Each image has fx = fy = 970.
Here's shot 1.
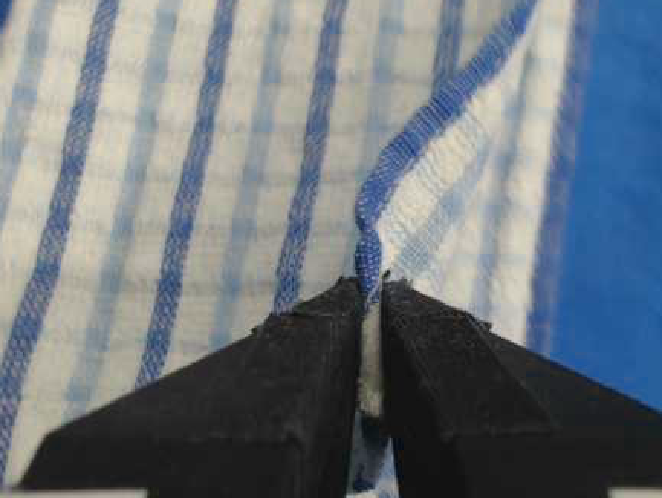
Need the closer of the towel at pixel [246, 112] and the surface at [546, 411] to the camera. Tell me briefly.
It looks like the surface at [546, 411] is nearer.
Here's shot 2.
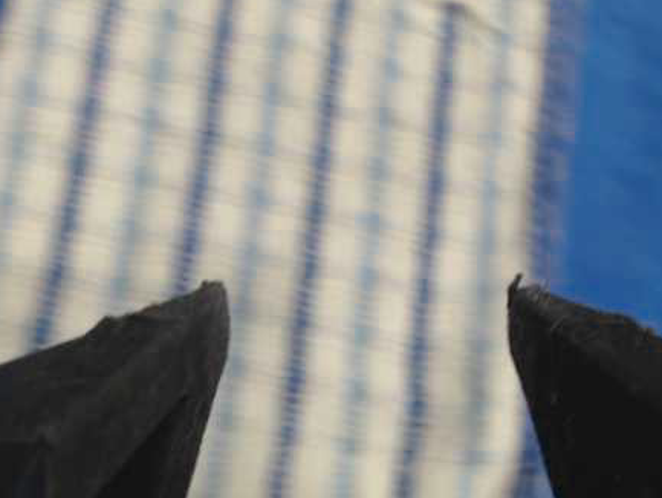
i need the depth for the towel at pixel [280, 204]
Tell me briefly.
22.6 cm, roughly.
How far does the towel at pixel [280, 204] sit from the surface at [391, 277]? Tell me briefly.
That's roughly 3.1 cm.
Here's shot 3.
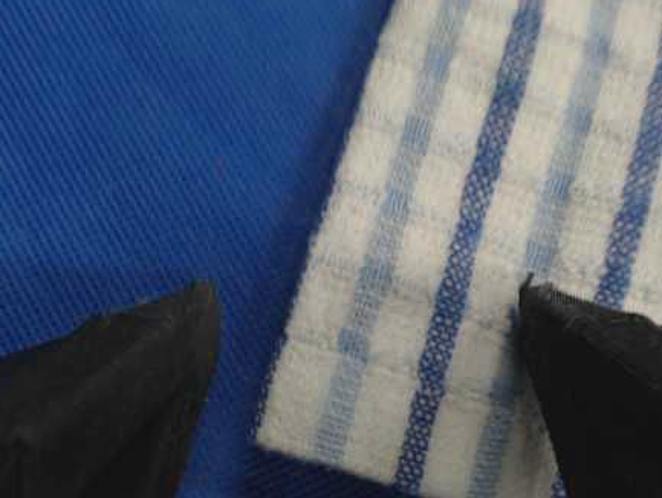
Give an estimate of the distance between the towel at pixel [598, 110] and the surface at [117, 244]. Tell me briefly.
About 8.7 cm, straight-line.
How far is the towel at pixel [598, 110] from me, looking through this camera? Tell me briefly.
Roughly 17.2 cm from the viewpoint.
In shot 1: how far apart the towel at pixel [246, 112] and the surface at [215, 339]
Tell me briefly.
Roughly 5.4 cm.
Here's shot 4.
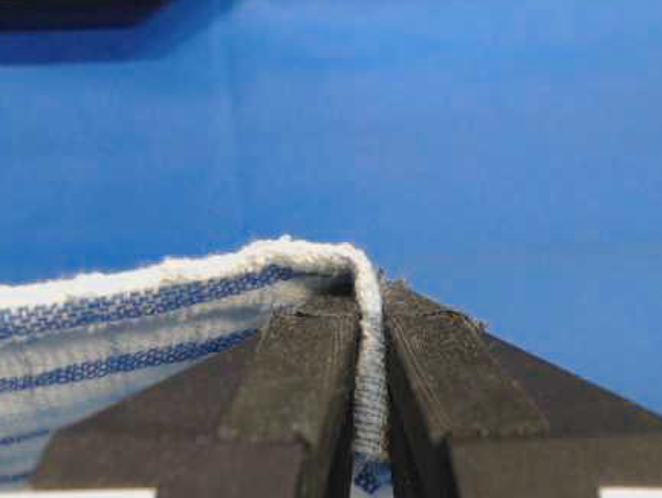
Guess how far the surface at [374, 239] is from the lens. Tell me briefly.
Close to 30.3 cm.
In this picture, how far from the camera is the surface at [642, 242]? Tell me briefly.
That's 30.3 cm.
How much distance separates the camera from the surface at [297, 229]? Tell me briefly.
Estimated at 30.6 cm.
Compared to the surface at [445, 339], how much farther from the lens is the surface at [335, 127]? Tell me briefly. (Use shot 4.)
The gap is 20.3 cm.
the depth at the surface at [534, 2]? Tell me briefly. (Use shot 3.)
It's 17.5 cm away.
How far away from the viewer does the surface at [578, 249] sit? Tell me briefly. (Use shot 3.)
I'd say 16.7 cm.
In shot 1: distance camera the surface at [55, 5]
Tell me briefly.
22.6 cm.
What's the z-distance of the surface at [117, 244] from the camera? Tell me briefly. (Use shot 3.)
Roughly 16.4 cm.
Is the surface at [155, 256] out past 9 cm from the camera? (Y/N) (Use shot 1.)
Y.
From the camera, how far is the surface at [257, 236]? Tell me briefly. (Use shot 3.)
About 16.6 cm.
